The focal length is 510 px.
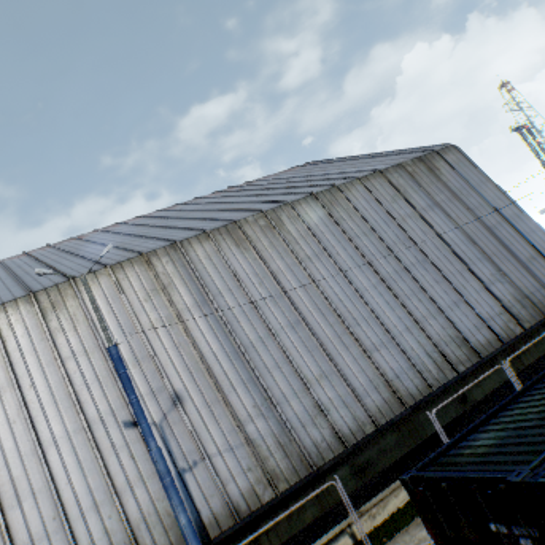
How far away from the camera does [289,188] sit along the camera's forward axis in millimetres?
27488

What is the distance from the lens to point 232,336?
18.7 m

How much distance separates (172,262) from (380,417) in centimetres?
938

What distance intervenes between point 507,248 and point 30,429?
71.5ft

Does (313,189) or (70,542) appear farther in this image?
(313,189)

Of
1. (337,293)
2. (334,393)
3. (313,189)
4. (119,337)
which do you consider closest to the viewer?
(119,337)

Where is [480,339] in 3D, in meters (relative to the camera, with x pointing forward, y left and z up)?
(21.94, -8.28, -2.60)

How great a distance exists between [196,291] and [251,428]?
17.4 feet

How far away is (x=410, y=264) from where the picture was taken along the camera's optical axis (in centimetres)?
2309

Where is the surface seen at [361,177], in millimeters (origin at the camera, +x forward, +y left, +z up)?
(25317, -4257, 4765)

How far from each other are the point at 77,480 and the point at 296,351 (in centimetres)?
843

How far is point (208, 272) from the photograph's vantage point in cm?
1987

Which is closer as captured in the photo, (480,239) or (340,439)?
(340,439)

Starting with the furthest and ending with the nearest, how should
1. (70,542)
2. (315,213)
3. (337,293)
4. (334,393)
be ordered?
(315,213) → (337,293) → (334,393) → (70,542)

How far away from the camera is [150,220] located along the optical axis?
29017mm

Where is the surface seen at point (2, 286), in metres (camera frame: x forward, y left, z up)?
(19.76, 11.03, -0.58)

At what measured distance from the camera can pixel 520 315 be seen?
23255 millimetres

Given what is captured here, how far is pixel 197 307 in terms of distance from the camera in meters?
18.9

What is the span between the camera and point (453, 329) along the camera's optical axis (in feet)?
71.5

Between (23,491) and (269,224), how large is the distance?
1326 cm

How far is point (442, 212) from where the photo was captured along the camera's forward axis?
25.5 meters

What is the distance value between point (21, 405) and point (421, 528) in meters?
12.0
